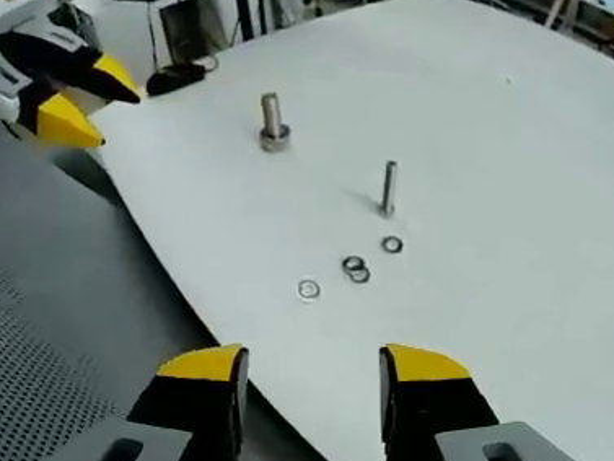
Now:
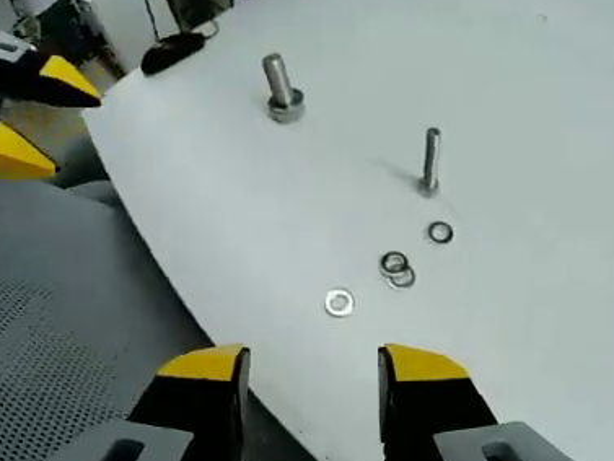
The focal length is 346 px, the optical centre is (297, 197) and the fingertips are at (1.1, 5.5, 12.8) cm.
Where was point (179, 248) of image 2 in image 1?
[177, 243]
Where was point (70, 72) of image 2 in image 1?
[119, 71]
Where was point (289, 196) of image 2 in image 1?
[271, 208]
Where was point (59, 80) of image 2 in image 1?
[111, 75]
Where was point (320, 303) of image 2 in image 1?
[292, 291]
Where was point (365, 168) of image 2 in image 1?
[335, 192]
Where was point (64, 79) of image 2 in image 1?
[115, 75]
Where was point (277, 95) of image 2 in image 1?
[269, 127]
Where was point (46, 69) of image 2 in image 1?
[100, 63]
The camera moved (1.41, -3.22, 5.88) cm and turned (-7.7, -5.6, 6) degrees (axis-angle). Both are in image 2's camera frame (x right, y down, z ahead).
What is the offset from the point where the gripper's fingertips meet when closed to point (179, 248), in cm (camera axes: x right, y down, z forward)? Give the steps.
In image 1: (177, 243)
Lens distortion: small
With the camera's turn undone = (177, 243) rotated by (7.7, 5.6, -6) degrees = (218, 206)
Disparity in y = 206 - 248 = -42 px
Pixels from centre = 206 - 197 = 9 px
Depth = (focal length * move down - pixels from centre * move ahead) / disparity = (346 * (-3.22) - 9 * 5.88) / (-42) = (-1114.12 - 52.92) / (-42) = -1167.04 / (-42) = 27.8 cm
Right of the camera ~ -10.0 cm
Down from the camera ~ 4.3 cm
From the fingertips = (right, down, depth) - fingertips = (-10.0, 4.3, 27.8) - (1.1, 5.5, 12.8) = (-11.1, -1.2, 15.0) cm
Between the fingers? no
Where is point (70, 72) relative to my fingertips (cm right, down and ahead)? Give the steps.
In image 1: (119, 71)
Lens distortion: too large to triangulate
Estimated depth ~ 17.2 cm
Right of the camera ~ -14.3 cm
Down from the camera ~ -7.8 cm
From the fingertips = (right, down, depth) - fingertips = (-14.3, -7.8, 17.2) - (1.1, 5.5, 12.8) = (-15.4, -13.3, 4.4) cm
Between the fingers? no
